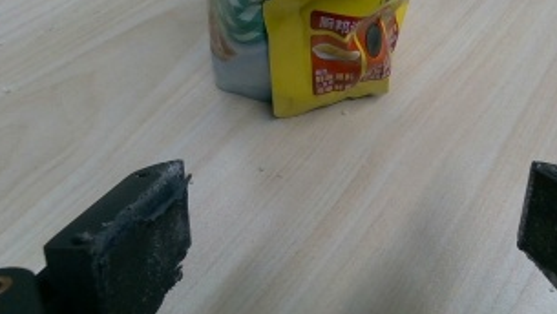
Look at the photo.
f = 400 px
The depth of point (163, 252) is 0.09 meters.
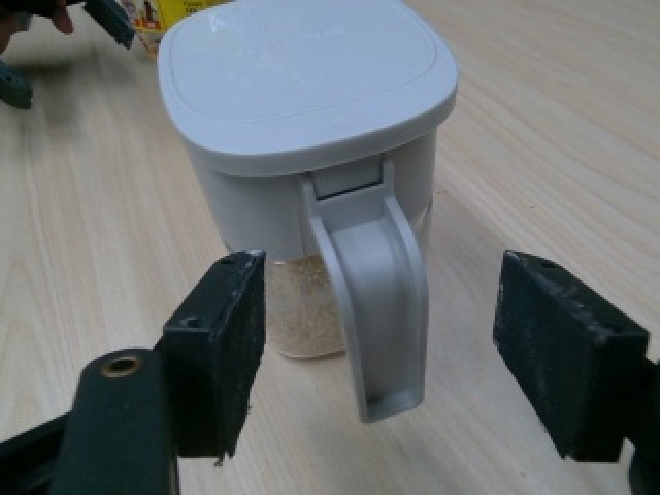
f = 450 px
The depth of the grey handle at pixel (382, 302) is 0.12 meters.
